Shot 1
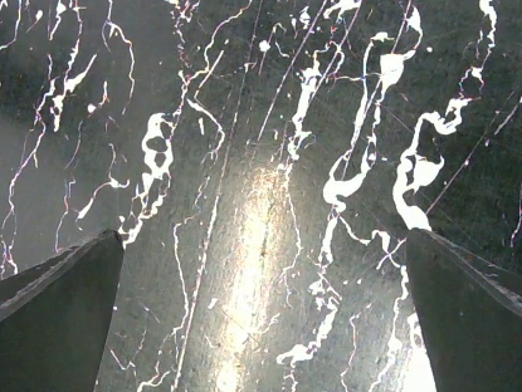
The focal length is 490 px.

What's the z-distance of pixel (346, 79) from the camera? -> 28.7 cm
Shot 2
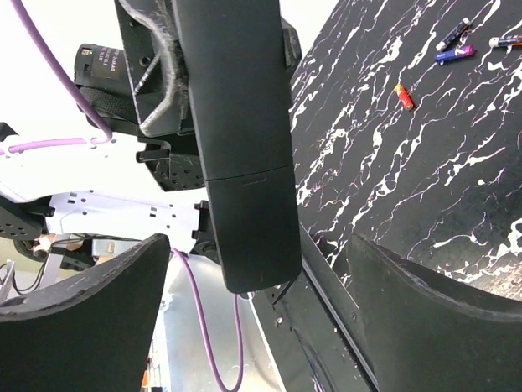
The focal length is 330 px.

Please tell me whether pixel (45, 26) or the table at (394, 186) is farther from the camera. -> pixel (45, 26)
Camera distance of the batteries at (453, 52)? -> 38.7 cm
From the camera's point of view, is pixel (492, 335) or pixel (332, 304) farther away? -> pixel (332, 304)
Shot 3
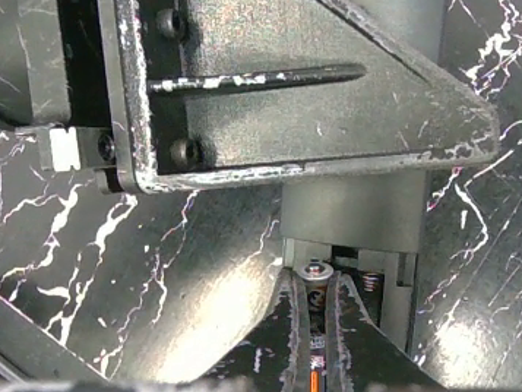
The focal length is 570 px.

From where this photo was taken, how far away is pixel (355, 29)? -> 13.0 cm
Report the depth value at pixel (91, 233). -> 38.7 cm
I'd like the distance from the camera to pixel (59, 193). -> 39.8 cm
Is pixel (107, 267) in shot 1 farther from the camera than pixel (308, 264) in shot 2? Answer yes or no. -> no
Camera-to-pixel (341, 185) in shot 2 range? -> 48.8 cm
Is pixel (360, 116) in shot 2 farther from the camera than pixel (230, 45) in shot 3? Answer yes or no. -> yes
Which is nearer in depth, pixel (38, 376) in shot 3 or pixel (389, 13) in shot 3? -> pixel (389, 13) in shot 3
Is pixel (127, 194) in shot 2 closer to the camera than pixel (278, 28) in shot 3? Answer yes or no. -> no
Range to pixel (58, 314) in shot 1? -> 10.7 cm
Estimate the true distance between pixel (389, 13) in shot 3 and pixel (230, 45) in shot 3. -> 3.9 cm
